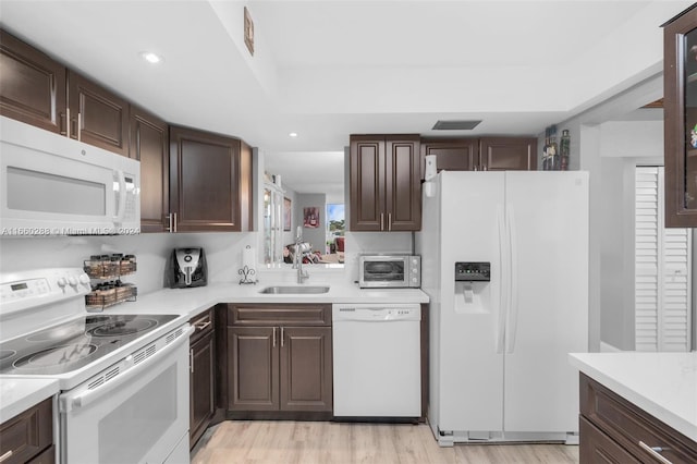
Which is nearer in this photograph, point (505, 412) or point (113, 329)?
point (113, 329)

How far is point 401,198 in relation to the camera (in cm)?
279

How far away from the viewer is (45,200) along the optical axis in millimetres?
1330

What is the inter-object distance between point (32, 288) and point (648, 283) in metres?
4.53

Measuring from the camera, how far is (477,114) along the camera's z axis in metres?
2.37

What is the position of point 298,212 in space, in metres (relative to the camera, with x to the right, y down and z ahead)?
(-0.86, -0.33, 6.14)

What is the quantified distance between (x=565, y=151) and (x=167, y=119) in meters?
2.73

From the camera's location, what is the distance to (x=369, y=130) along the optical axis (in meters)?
2.68

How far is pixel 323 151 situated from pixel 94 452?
278 centimetres

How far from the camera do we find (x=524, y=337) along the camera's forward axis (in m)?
2.21

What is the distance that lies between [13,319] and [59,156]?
71cm

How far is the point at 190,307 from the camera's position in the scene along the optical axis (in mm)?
2096

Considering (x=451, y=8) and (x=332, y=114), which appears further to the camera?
(x=332, y=114)

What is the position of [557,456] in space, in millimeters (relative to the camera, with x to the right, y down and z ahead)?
(1259, 1358, 2141)

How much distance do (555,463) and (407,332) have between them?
110cm

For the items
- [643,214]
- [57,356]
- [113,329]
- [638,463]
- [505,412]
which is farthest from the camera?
[643,214]

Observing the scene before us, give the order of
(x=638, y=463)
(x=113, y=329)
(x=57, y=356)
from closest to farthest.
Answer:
(x=638, y=463) < (x=57, y=356) < (x=113, y=329)

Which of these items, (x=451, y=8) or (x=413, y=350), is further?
(x=413, y=350)

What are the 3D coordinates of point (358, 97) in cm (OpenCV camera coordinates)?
(7, -88, 231)

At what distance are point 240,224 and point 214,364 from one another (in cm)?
104

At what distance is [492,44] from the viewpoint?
6.66ft

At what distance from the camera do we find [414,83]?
2312mm

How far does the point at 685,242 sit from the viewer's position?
3277mm
